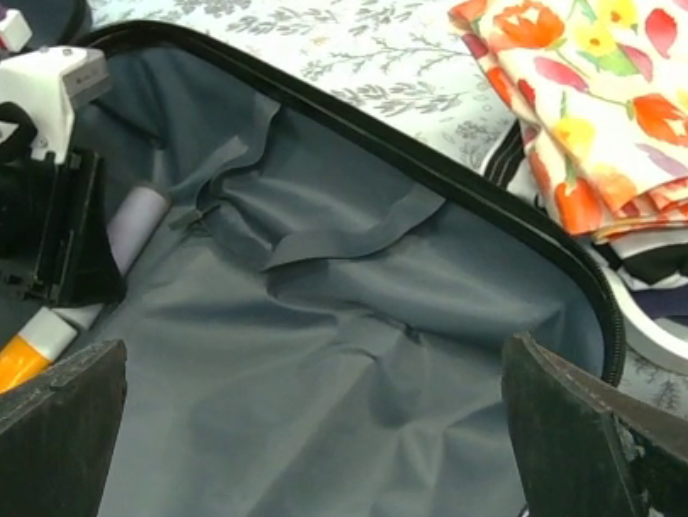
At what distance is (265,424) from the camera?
1.327 feet

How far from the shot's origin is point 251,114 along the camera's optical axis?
1.456ft

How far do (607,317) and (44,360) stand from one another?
0.36 meters

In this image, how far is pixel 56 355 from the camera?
0.45 metres

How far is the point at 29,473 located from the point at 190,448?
1.068 ft

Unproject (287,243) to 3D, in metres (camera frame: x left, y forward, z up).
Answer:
(0.036, 0.426, 0.010)

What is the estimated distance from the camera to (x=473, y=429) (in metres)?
0.39

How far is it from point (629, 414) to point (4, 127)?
389 millimetres

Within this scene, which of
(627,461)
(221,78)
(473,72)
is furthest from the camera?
(473,72)

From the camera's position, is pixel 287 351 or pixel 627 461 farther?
pixel 287 351

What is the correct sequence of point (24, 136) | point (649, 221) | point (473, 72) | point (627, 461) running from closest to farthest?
point (627, 461) < point (649, 221) < point (24, 136) < point (473, 72)

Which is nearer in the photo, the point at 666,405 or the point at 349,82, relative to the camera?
the point at 666,405

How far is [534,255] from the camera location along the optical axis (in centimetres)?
34.6

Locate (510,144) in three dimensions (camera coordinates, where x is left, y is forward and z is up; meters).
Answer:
(-0.102, 0.412, 0.069)

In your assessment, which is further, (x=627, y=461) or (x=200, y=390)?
(x=200, y=390)

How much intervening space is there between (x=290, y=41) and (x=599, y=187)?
1.200 ft

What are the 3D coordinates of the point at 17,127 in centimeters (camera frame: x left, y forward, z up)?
(19.1, 38.2, 7.6)

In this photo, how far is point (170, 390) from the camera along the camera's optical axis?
429 mm

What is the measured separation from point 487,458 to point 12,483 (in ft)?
1.04

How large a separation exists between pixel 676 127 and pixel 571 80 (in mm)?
56

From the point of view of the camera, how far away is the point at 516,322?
14.64 inches

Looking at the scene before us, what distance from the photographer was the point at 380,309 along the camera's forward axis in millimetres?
408

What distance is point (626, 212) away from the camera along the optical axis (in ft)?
1.04
